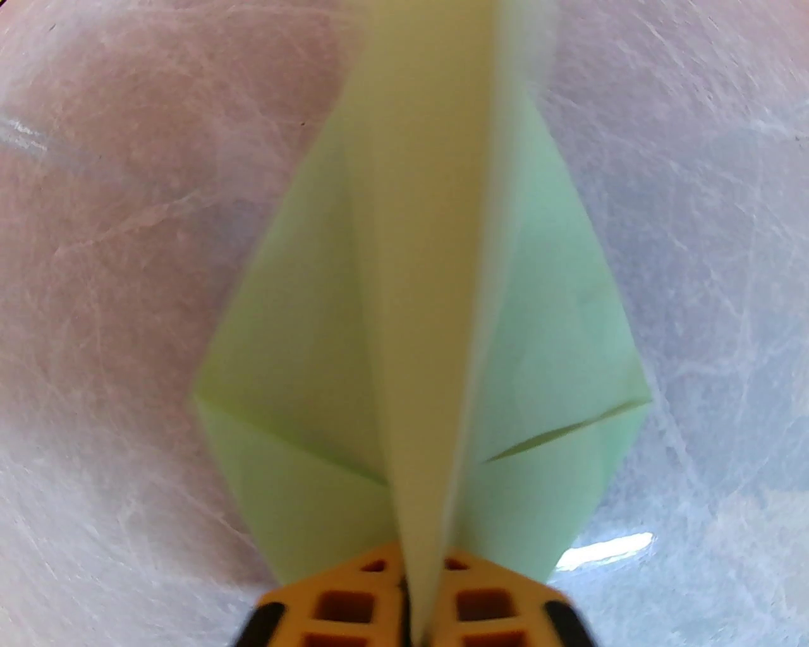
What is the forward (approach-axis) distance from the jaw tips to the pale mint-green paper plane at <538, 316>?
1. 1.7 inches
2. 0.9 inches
2
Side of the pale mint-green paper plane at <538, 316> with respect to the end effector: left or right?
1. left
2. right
2
